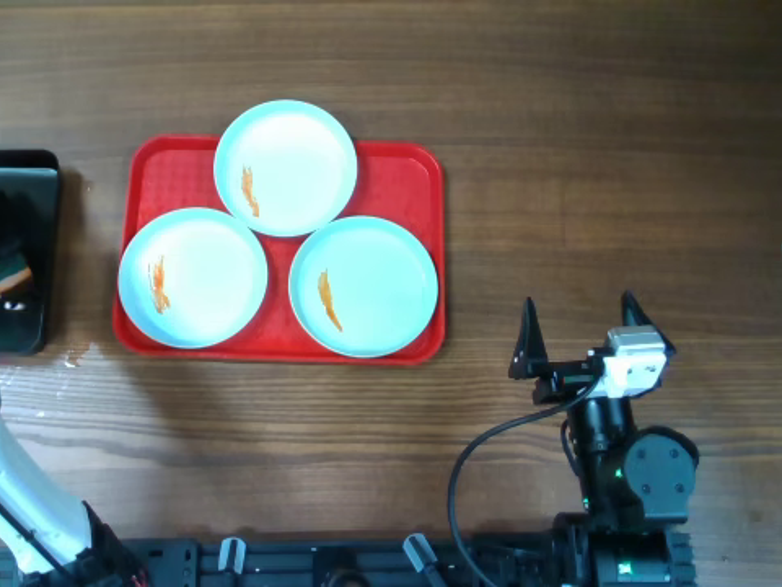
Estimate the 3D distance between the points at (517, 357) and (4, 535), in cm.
49.6
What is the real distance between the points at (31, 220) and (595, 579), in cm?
69.3
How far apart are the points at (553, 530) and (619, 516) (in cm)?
10.0
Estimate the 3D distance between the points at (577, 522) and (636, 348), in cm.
19.3
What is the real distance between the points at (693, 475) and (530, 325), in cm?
19.3
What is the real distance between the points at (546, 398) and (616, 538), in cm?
13.8
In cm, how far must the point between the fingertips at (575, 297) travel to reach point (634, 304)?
5.4
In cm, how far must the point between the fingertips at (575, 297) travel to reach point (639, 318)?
6.2
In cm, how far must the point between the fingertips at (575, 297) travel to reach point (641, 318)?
6.3
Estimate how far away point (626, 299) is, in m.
0.738
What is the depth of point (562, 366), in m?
0.684
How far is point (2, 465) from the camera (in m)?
0.564
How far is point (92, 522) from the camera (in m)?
0.702
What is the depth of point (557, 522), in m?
0.730
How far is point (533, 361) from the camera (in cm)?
68.6
